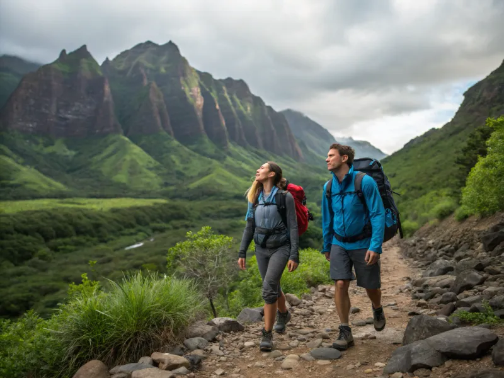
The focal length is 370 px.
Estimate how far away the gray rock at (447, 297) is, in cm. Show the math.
Endpoints: (439, 302), (456, 296)
Actual size ≈ 33.0 cm
Apparent size = √((456 − 439)² + (302 − 296)²) = 18 px
Distance = focal length × actual size / apparent size = 370 × 33.0 / 18 = 678.3 cm
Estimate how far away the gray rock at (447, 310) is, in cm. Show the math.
Endpoints: (438, 315), (453, 302)
Actual size ≈ 29.9 cm
Apparent size = √((453 − 438)² + (315 − 302)²) = 20 px
Distance = focal length × actual size / apparent size = 370 × 29.9 / 20 = 553.1 cm
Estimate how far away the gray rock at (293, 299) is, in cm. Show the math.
Endpoints: (285, 293), (299, 304)
Actual size ≈ 41.2 cm
Apparent size = √((299 − 285)² + (304 − 293)²) = 18 px
Distance = focal length × actual size / apparent size = 370 × 41.2 / 18 = 846.9 cm
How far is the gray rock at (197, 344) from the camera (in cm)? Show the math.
Endpoints: (183, 344), (208, 342)
Actual size ≈ 39.3 cm
Apparent size = √((208 − 183)² + (344 − 342)²) = 25 px
Distance = focal length × actual size / apparent size = 370 × 39.3 / 25 = 581.6 cm
